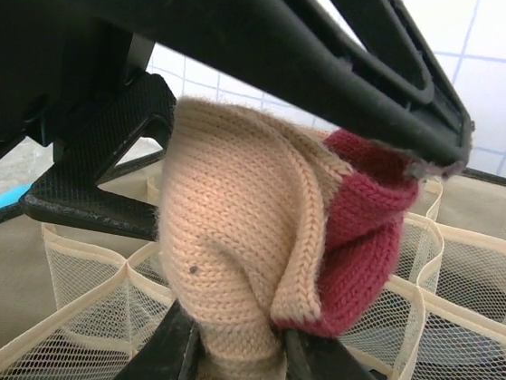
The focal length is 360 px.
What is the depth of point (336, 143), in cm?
7.7
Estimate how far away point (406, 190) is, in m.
0.070
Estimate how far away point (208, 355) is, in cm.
6.9
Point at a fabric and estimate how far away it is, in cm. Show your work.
Pixel: (280, 220)
Edge pixels: (158, 225), (387, 278)
Size in the image = sqrt((387 - 158)**2 + (278 - 225)**2) = 235 px
Real size ~ 4.9 cm
Distance from the camera = focal length * real size / size in the image = 360 * 4.9 / 235 = 7.5 cm
